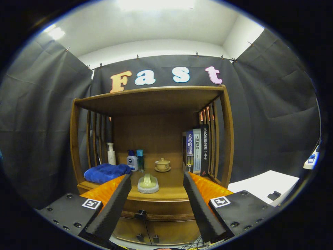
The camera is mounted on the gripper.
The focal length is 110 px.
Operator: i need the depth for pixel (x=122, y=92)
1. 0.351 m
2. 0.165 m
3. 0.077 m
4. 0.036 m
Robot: 1
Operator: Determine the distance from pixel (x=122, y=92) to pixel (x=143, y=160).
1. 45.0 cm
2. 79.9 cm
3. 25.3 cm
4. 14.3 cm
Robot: 1
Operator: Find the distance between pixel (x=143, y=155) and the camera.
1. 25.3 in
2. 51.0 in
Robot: 1
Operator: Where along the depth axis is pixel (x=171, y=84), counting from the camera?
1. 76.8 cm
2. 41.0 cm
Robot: 1
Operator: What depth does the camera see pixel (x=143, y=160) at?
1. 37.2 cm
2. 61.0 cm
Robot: 2
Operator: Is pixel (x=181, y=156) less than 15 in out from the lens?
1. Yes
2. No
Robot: 2
